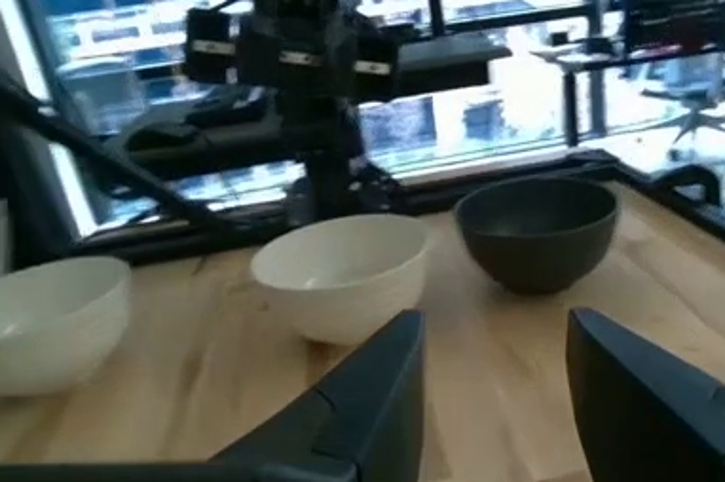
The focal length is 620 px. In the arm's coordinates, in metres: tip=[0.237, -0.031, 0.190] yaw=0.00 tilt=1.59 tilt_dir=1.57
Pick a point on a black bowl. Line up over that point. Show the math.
Black bowl: at (543, 262)
Where the gripper would land: below the picture
Offset right in the picture: about 0.055 m
Offset up in the picture: about 0.378 m
Picture right, in the arm's axes = (cos(yaw), sin(yaw)) = (cos(0.00), sin(0.00)) = (1.000, 0.000)
Picture up, in the arm's axes = (-sin(yaw), cos(yaw)) = (0.000, 1.000)
Move = offset right * picture right + offset up * picture up = 0.055 * (1.000, 0.000) + 0.378 * (0.000, 1.000) = (0.055, 0.378) m
New position = tip + move = (0.237, -0.031) + (0.055, 0.378) = (0.292, 0.347) m
Distance to move = sqrt(0.055^2 + 0.378^2) = 0.382 m
Already lined up (within 0.02 m)? 0.382 >= 0.02, so no
